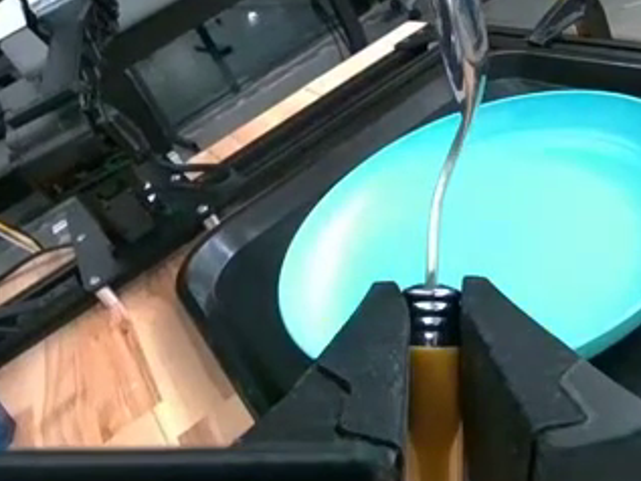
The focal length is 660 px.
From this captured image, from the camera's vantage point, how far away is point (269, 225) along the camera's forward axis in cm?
54.4

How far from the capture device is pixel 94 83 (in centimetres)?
54.9

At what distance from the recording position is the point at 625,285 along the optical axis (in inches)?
12.74

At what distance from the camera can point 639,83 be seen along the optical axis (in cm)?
45.4

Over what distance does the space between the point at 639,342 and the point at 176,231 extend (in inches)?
15.47

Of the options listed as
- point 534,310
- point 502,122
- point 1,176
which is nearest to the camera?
point 534,310

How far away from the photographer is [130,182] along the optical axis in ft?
1.859

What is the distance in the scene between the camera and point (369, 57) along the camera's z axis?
787 mm

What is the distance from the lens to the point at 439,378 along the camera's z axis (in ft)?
0.296

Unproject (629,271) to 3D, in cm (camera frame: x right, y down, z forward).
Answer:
(15.9, 1.6, 33.0)

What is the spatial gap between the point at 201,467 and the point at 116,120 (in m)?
0.537

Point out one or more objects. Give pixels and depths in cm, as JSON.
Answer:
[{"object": "spoon", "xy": [464, 31], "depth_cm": 9.8}, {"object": "plate", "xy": [514, 227], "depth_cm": 40.0}]

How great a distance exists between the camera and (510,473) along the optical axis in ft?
0.211

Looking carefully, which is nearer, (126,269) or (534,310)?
(534,310)

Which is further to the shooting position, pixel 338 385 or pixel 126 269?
pixel 126 269

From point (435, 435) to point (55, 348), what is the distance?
51.9cm

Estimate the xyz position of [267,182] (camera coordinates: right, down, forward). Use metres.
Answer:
(-0.047, -0.054, 0.609)

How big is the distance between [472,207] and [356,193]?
8.3 cm
